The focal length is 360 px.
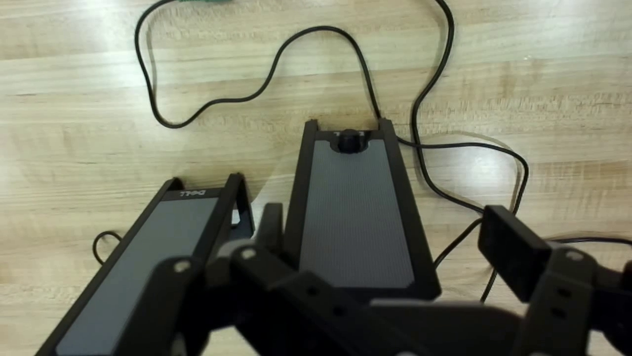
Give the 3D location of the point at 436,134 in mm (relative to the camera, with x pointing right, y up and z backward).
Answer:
(94, 35, -285)

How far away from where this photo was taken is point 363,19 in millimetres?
256

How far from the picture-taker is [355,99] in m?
0.278

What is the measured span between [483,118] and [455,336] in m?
0.232

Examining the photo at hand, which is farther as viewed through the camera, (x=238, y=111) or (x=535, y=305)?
(x=238, y=111)

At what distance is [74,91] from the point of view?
28.8 centimetres

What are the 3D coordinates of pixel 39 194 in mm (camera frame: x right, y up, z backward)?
(-249, -14, -327)

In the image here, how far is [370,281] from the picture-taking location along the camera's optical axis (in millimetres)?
140

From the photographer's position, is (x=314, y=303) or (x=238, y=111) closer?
(x=314, y=303)

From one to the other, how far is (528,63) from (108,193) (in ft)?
1.171

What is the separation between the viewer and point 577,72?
0.858ft

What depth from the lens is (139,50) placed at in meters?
0.273

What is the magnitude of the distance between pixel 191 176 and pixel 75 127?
10.1 centimetres

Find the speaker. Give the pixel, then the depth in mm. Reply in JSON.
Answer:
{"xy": [356, 208], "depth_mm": 179}

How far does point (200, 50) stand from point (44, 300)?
315mm

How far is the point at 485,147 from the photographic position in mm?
286

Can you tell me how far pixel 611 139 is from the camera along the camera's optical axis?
278 millimetres

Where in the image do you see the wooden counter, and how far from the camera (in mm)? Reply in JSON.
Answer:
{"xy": [80, 99], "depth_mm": 291}

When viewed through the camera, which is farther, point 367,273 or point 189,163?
point 189,163
